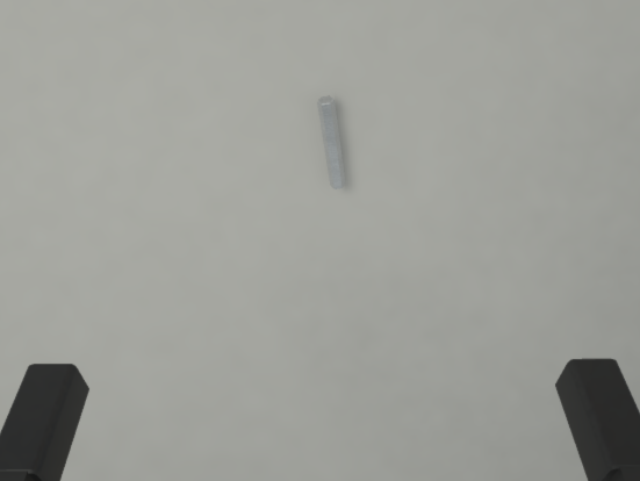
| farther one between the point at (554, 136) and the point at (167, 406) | the point at (167, 406) |
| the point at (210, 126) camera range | 19 centimetres |
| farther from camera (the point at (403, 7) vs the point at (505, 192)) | the point at (505, 192) |
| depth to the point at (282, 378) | 31 centimetres |
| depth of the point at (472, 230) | 23 centimetres |
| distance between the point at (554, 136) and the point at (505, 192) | 3 centimetres |
